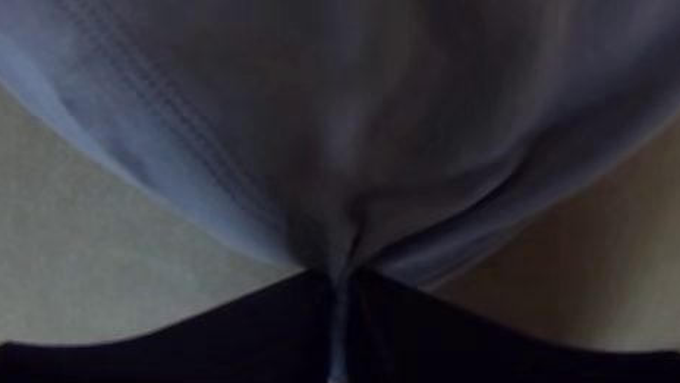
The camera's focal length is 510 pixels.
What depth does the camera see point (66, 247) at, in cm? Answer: 10.3 cm
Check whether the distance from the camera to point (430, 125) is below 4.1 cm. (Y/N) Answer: N
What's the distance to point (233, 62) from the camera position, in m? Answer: 0.088 m
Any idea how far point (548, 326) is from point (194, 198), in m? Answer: 0.112 m
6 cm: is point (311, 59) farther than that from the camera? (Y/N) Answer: Y
